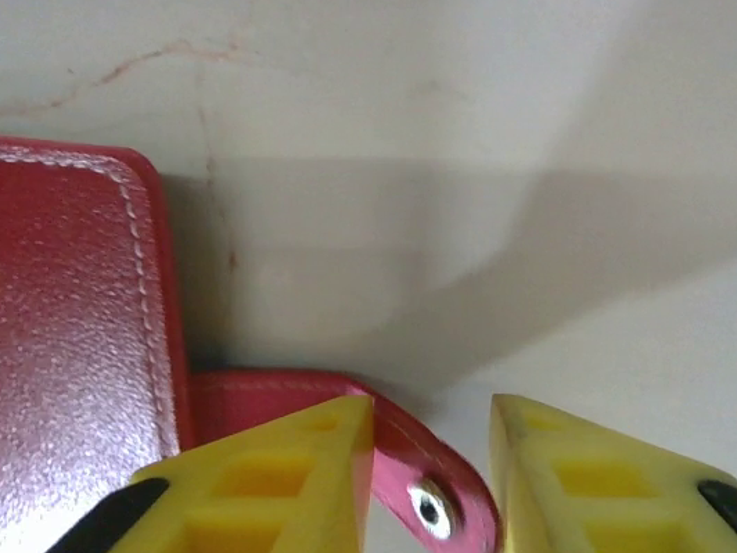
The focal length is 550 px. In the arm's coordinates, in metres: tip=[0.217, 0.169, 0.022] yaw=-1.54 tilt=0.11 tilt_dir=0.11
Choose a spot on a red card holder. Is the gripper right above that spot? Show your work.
Red card holder: at (85, 359)
Where the gripper would land: (433, 412)
Offset right in the picture ~ -0.061 m
Offset up in the picture ~ 0.010 m
Picture right, in the arm's axes = (cos(yaw), sin(yaw)) = (cos(-1.54), sin(-1.54)) = (0.031, -1.000)
Picture up, in the arm's axes = (-sin(yaw), cos(yaw)) = (1.000, 0.031)
Move = offset right * picture right + offset up * picture up = -0.061 * (0.031, -1.000) + 0.010 * (1.000, 0.031) = (0.008, 0.061) m
Target = tip + move = (0.217, 0.169) + (0.008, 0.061) = (0.225, 0.230) m
Length of the move = sqrt(0.008**2 + 0.061**2) = 0.062 m
Lined up (within 0.02 m)? 0.062 >= 0.02, so no
